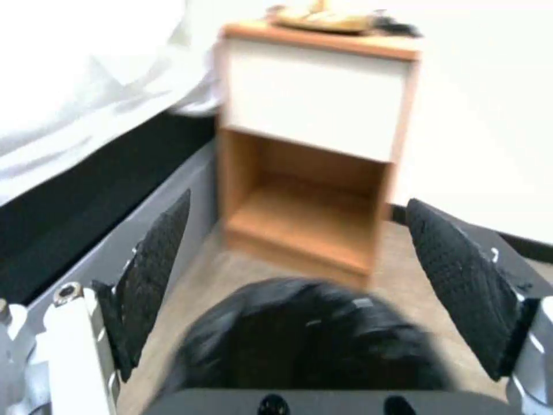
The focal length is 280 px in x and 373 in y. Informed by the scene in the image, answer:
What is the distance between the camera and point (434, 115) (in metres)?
0.792

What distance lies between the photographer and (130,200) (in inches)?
21.01

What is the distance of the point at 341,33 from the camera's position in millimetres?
562

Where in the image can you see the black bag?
(305,340)

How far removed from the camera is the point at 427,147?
832 millimetres

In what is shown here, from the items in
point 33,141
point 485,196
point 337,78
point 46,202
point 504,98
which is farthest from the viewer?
point 485,196

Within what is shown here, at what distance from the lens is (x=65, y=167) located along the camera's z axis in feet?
1.152

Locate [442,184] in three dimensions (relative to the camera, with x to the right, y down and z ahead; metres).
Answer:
(0.512, -0.050, 0.858)

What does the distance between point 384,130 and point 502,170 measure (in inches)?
19.79

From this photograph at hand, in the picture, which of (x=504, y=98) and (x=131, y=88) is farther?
(x=504, y=98)

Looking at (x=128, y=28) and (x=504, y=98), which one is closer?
(x=128, y=28)

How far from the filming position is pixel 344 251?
2.363 feet

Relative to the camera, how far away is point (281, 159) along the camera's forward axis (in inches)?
38.14

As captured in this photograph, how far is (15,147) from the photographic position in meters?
0.289

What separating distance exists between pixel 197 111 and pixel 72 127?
1.068 ft

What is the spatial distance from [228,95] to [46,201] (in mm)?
362

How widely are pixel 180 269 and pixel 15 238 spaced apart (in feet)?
1.175

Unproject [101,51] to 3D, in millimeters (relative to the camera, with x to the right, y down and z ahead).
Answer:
(-213, -141, 341)
